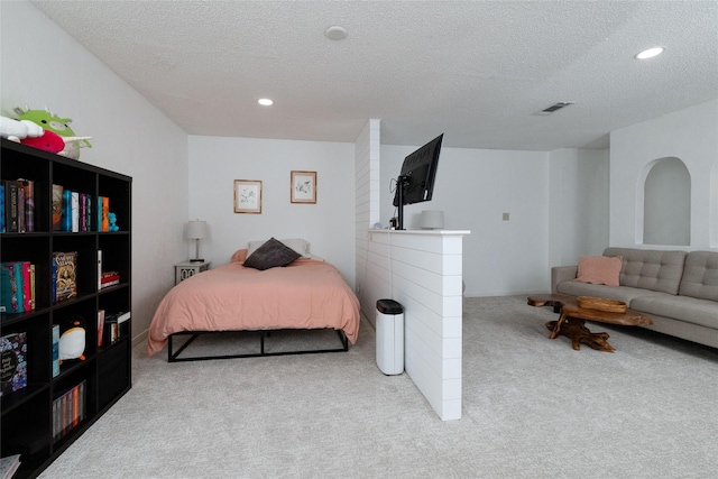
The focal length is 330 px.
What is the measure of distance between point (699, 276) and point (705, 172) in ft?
3.62

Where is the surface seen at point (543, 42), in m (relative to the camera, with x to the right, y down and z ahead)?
(1.23, -1.32, 2.17)

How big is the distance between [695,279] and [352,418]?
3.61m

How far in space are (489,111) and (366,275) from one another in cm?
231

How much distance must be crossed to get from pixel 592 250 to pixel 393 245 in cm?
434

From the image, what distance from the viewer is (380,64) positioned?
2.46 m

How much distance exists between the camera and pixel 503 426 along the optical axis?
174 centimetres

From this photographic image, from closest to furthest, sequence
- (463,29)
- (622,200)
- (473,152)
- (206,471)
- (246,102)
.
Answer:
(206,471)
(463,29)
(246,102)
(622,200)
(473,152)

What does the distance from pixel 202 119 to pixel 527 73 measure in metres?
3.36

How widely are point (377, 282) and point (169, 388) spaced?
6.51ft

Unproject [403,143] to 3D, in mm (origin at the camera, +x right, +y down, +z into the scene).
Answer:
(660, -1437, 4840)

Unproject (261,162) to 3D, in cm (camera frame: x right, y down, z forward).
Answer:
(-138, -110, 461)

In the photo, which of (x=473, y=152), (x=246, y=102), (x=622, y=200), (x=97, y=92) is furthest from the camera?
(x=473, y=152)

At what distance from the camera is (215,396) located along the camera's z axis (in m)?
2.06

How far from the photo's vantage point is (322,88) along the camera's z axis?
288cm

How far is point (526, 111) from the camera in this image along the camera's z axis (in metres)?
3.51

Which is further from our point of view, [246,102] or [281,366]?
[246,102]

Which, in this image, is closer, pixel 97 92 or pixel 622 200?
pixel 97 92

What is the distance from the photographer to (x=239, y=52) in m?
2.29

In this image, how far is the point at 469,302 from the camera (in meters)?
4.82

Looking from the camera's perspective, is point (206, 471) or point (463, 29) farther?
point (463, 29)

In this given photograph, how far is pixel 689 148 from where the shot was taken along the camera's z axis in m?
3.46

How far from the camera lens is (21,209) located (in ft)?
4.55
